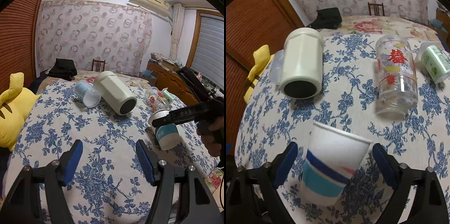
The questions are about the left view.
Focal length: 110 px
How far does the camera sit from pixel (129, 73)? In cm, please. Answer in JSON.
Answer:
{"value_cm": 216.4}
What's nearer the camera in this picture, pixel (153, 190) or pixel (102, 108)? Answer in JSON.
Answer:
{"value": "pixel (153, 190)"}
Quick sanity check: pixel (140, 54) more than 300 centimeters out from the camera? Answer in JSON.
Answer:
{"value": false}
